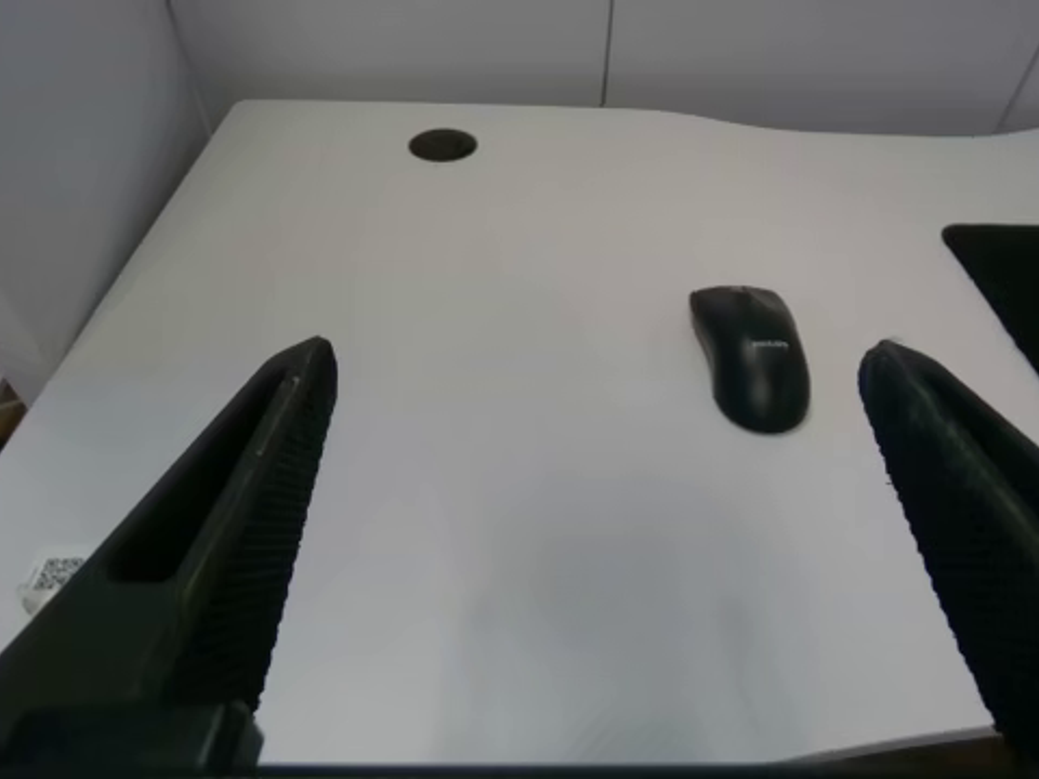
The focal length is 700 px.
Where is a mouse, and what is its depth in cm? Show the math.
Pixel: (741, 317)
Edges: (710, 370), (800, 343)
Size in pixels = sqrt((800 - 710)^2 + (370 - 343)^2) = 94 px
True size: about 5.2 cm
Depth = focal length * true size / size in pixels = 700 * 5.2 / 94 = 38.7 cm
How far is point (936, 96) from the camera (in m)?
0.681
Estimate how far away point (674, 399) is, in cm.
40.9
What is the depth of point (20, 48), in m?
0.390
